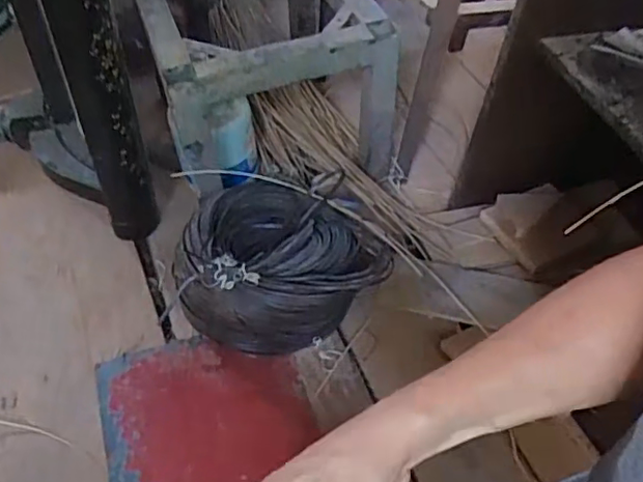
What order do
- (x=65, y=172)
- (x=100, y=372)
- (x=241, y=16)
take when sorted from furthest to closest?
(x=241, y=16) > (x=65, y=172) > (x=100, y=372)

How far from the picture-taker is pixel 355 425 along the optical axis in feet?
1.15

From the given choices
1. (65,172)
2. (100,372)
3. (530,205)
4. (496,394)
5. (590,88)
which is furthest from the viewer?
(65,172)

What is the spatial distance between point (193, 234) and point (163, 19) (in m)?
0.37

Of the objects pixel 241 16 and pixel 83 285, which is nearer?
pixel 83 285

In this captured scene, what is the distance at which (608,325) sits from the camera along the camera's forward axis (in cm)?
35.9

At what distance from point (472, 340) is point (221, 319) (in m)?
0.41

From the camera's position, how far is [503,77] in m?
0.94

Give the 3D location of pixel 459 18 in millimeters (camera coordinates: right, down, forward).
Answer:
(231, -372, 1018)

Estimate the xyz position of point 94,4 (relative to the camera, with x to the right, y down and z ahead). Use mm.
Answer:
(-305, -318, 821)

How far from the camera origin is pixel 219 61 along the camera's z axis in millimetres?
943

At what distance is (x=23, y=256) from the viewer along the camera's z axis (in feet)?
3.68

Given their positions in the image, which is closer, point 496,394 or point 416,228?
point 496,394

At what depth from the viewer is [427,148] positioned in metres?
1.31

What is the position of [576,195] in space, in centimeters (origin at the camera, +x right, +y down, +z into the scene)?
(45.6, -8.1, 109.1)

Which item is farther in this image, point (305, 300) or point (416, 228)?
point (416, 228)

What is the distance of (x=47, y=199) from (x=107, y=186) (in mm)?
227

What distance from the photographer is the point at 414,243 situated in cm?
105.8

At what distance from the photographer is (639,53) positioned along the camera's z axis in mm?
917

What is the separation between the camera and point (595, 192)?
3.591ft

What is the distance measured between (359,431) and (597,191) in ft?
2.97

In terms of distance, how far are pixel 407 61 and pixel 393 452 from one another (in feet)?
3.78

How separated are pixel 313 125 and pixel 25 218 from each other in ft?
1.93
